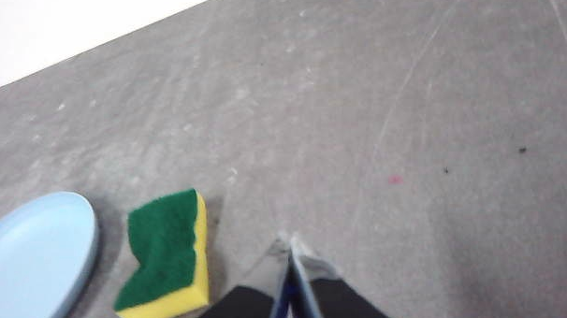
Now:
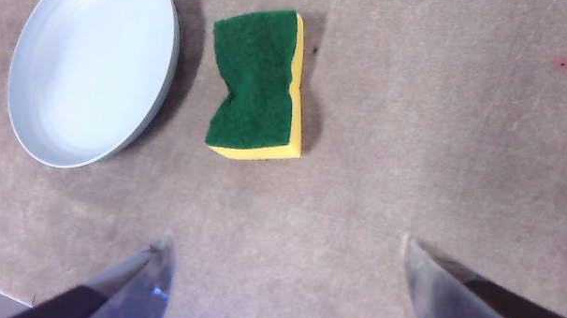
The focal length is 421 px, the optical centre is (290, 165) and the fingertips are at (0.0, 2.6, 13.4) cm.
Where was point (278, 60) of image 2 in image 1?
[182, 226]
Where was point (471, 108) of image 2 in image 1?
[342, 226]
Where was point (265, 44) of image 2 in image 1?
[170, 215]
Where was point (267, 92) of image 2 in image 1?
[173, 250]
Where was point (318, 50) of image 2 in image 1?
[219, 220]
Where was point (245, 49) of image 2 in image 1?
[154, 223]
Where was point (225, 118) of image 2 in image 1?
[134, 282]
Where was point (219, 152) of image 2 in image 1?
out of view
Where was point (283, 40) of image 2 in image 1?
[186, 210]
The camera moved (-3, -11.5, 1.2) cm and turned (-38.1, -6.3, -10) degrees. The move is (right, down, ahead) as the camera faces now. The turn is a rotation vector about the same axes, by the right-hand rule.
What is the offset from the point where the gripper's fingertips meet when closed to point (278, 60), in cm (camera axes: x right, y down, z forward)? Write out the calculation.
Match in image 1: (182, 226)
Lens distortion: small
Corrected for the turn = (182, 226) rotated by (38.1, 6.3, 10) degrees = (236, -93)
Shift in y = -93 - 60 = -153 px
Pixels from centre = -93 - 165 = -258 px
Depth = (focal length * move down - pixels from centre * move ahead) / shift = (421 * (-11.5) - (-258) * 1.2) / (-153) = (-4841.5 - (-309.6)) / (-153) = -4531.9 / (-153) = 29.6 cm
Right of the camera = (x - centre x) * depth / focal length = (278 - 290) * 29.6 / 421 = -0.8 cm
Down from the camera = (y - centre y) * depth / focal length = (60 - 165) * 29.6 / 421 = -7.4 cm
Offset = (right, down, depth) - fingertips = (-0.8, -7.4, 29.6) - (0.0, 2.6, 13.4) = (-0.8, -10.0, 16.2) cm
Between the fingers? no
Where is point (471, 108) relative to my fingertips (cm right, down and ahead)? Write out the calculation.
Match in image 1: (342, 226)
Lens distortion: small
Corrected for the turn = (342, 226) rotated by (38.1, 6.3, 10) degrees = (416, -62)
Shift in y = -62 - 108 = -170 px
Pixels from centre = -62 - 165 = -227 px
Depth = (focal length * move down - pixels from centre * move ahead) / shift = (421 * (-11.5) - (-227) * 1.2) / (-170) = (-4841.5 - (-272.4)) / (-170) = -4569.1 / (-170) = 26.9 cm
Right of the camera: about 11.4 cm
Down from the camera: about -3.6 cm
Offset = (right, down, depth) - fingertips = (11.4, -3.6, 26.9) - (0.0, 2.6, 13.4) = (11.4, -6.2, 13.5) cm
Between the fingers? no
